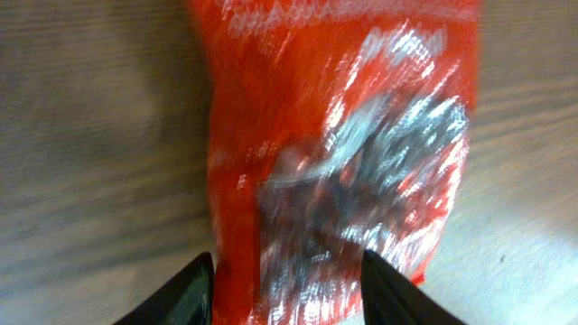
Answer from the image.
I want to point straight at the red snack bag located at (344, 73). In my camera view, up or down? up
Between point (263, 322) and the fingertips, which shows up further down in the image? point (263, 322)
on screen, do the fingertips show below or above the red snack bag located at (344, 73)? below
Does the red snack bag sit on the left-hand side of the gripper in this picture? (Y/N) N
